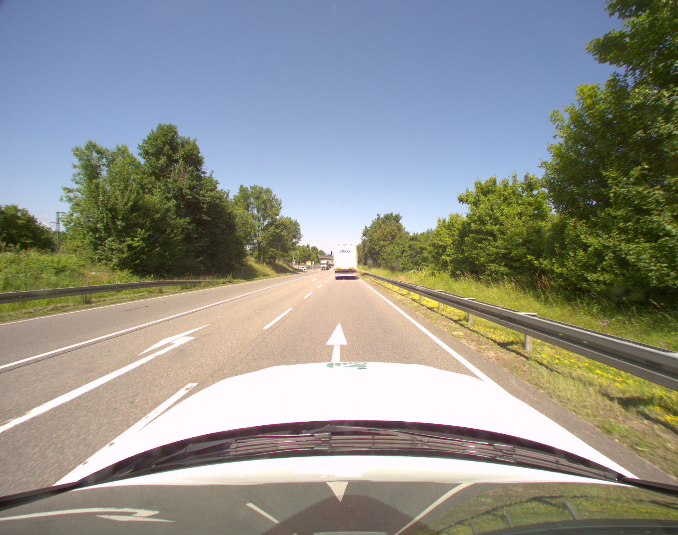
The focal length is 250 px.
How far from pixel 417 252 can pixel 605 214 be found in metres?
21.5

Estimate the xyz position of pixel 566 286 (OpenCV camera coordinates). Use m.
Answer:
(6.41, 0.59, 7.28)

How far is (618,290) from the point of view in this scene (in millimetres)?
5982

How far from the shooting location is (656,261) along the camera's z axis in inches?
200

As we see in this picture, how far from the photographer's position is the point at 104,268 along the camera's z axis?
51.1 feet

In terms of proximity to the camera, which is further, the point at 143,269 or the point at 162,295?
the point at 143,269

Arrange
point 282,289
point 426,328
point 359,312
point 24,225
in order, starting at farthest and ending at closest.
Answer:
point 24,225 > point 282,289 > point 359,312 > point 426,328

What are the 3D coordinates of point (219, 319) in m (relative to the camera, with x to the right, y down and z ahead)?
(-3.67, 1.56, 7.46)

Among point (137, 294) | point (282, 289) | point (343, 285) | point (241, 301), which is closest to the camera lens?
point (241, 301)

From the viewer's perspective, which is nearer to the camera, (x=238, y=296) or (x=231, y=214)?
(x=238, y=296)

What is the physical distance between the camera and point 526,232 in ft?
31.9

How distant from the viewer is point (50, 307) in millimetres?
8893

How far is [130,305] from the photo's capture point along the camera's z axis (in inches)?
402

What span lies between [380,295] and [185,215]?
20.1 meters

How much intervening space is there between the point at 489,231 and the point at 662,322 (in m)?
7.44

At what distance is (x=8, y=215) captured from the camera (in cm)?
4142

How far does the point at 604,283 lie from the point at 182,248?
24.4m

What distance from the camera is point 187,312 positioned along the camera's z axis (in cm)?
854

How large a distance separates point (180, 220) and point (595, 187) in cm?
2505

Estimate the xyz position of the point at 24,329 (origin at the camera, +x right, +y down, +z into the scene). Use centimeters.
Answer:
(-795, 157, 632)

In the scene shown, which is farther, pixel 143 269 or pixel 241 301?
pixel 143 269

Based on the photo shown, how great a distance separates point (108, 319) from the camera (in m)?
7.53

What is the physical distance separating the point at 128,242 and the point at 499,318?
20.3 meters
